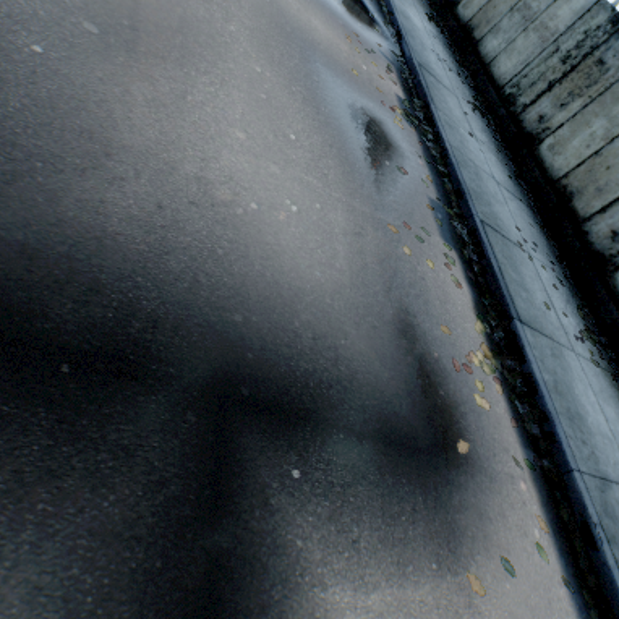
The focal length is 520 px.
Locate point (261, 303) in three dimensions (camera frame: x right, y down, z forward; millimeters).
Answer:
(-324, -56, 3762)

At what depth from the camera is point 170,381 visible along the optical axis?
9.81 feet

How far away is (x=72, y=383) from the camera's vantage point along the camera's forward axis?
105 inches

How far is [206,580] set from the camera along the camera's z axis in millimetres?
2583

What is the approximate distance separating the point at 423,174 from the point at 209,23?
353 centimetres

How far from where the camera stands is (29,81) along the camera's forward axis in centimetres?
347

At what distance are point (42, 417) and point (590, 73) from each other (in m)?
11.6

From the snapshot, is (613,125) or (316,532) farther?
(613,125)

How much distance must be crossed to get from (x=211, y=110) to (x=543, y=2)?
37.7 feet

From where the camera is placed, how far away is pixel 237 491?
2.91m

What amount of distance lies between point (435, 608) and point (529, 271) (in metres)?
5.45

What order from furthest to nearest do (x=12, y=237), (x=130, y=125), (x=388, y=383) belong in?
(x=388, y=383) > (x=130, y=125) > (x=12, y=237)

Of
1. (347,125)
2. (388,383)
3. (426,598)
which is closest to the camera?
(426,598)

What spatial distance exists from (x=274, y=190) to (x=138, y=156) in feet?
4.13

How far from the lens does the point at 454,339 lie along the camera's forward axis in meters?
5.31

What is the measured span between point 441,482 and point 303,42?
604cm

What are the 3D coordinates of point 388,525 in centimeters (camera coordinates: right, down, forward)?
(52, 137, 344)

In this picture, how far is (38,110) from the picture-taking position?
3.38m

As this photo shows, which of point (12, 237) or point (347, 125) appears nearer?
point (12, 237)

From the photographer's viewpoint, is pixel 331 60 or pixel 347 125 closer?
pixel 347 125

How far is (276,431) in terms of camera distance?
326 centimetres

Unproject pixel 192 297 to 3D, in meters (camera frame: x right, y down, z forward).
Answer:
(-0.73, -0.09, 3.39)

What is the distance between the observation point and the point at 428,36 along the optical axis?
12.6 metres
